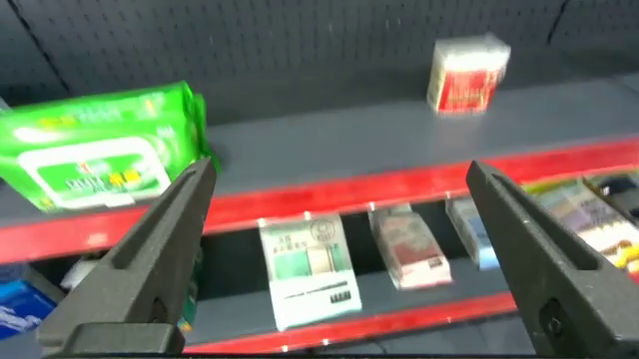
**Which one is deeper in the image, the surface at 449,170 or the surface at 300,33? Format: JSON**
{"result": "surface at 300,33"}

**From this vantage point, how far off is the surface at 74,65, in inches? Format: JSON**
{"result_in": 22.2}

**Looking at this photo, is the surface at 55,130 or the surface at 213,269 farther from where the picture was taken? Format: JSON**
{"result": "surface at 213,269"}

